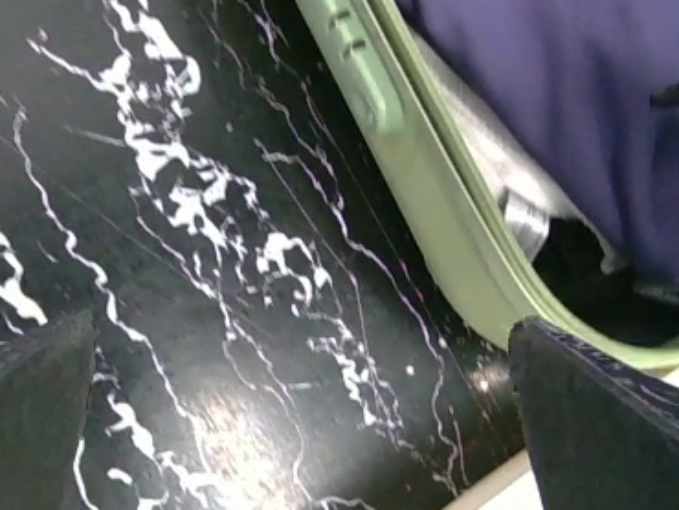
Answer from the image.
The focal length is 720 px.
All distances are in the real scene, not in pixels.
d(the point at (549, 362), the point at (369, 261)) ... 28.9 centimetres.
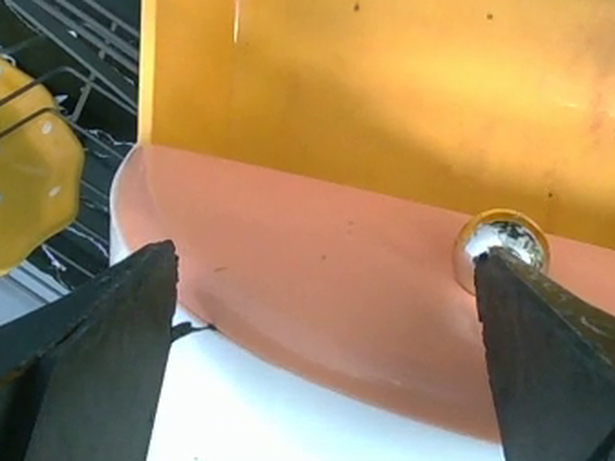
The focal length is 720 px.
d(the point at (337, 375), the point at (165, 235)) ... 6.1 centimetres.
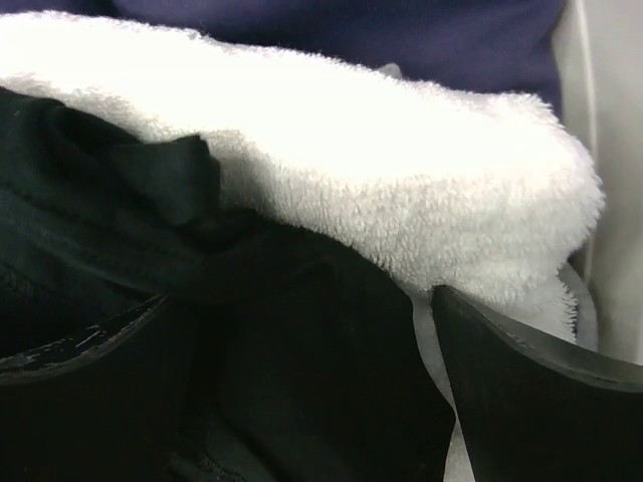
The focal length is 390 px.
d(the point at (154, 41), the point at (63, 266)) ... 6.9 centimetres.
